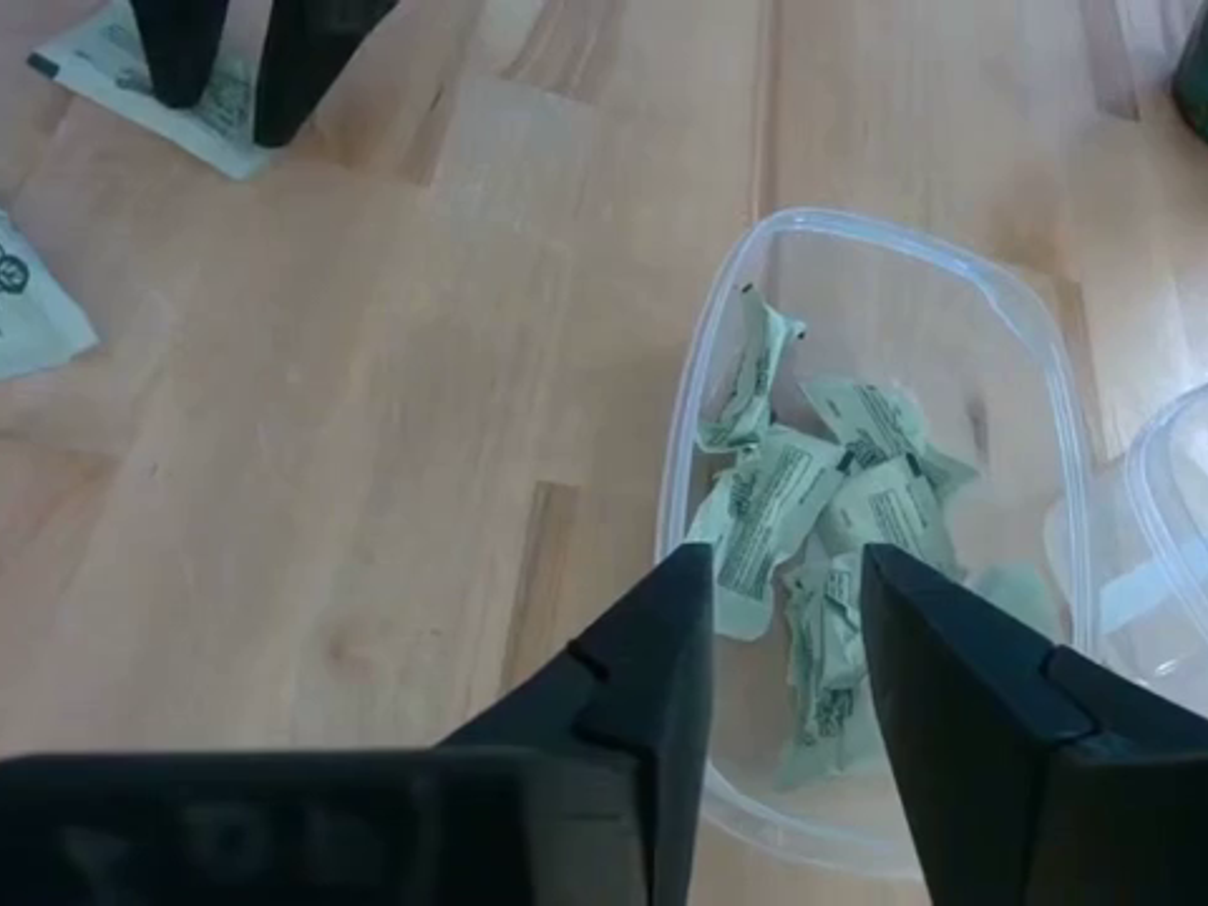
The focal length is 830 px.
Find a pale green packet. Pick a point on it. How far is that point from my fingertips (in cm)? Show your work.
Where the fingertips would meet: pixel (809, 588), depth ≈ 10.9 cm
Pale green packet: pixel (773, 328), depth ≈ 21.0 cm
Ahead = object depth - fingertip depth = 21.0 - 10.9 = 10.1 cm
Right of the fingertips ≈ 0.1 cm
Down from the fingertips ≈ -4.9 cm
Distance = sqrt(ahead^2 + right^2 + down^2) = sqrt(10.1^2 + 0.1^2 + (-4.9)^2) = 11.2 cm
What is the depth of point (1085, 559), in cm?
23.0
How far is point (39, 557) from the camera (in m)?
0.165
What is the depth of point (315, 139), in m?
0.223
